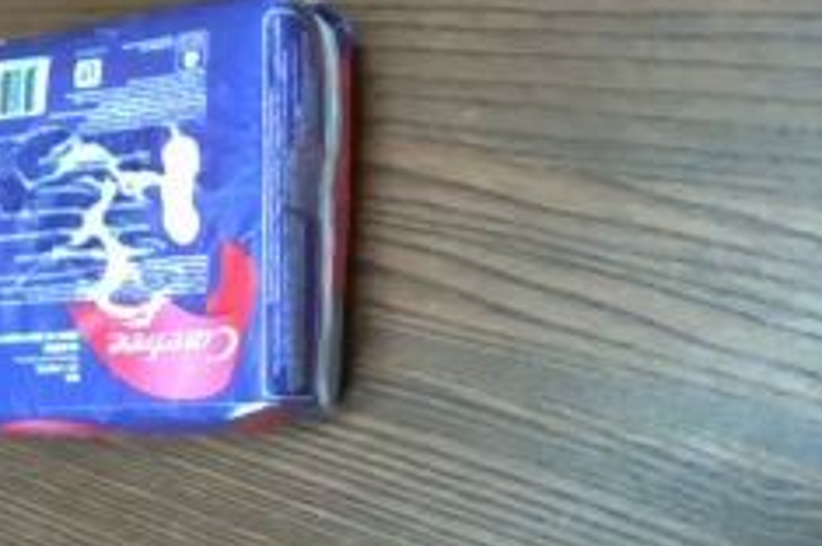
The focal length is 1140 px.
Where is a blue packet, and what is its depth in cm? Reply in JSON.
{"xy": [145, 131], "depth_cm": 32.0}
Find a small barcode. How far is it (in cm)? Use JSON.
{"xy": [5, 89], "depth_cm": 34.4}
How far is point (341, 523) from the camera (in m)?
0.343
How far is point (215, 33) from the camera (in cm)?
31.9
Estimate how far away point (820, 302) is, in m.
0.305
